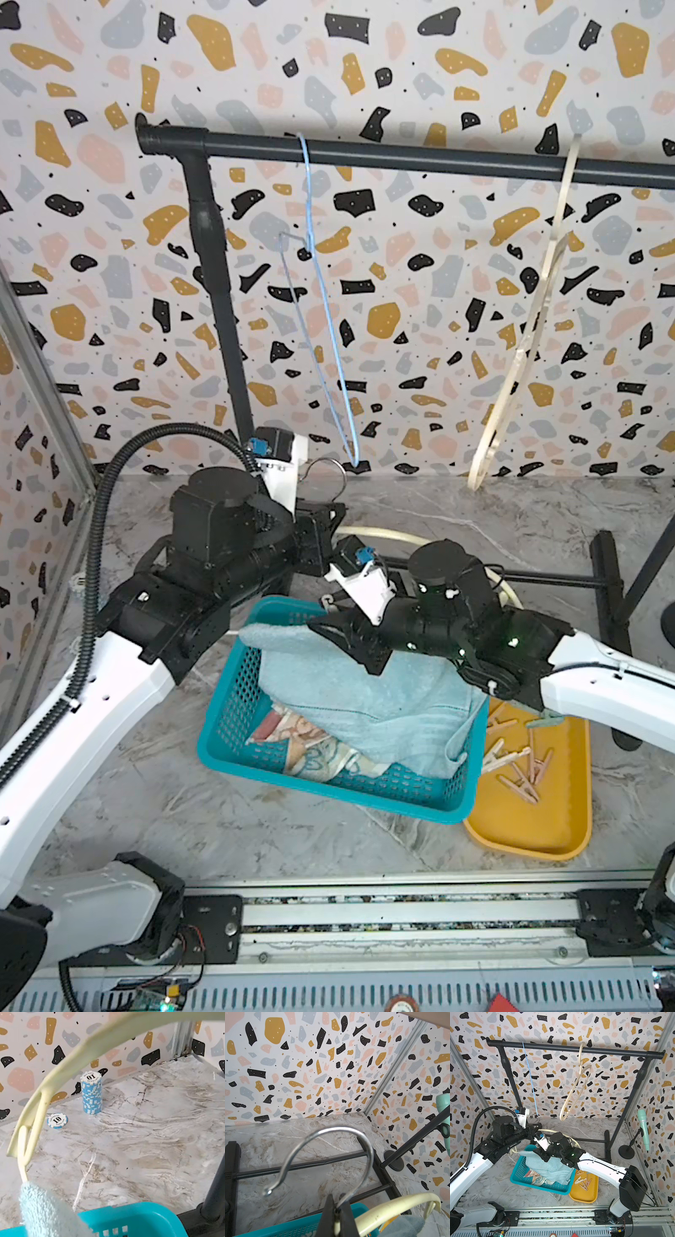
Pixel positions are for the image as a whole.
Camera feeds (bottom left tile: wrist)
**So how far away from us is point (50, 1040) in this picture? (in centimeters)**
Roughly 58.2 cm from the viewpoint.

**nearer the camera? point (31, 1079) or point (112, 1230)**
Pretty sure it's point (112, 1230).

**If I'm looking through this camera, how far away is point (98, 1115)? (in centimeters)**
It's 55.7 cm away.

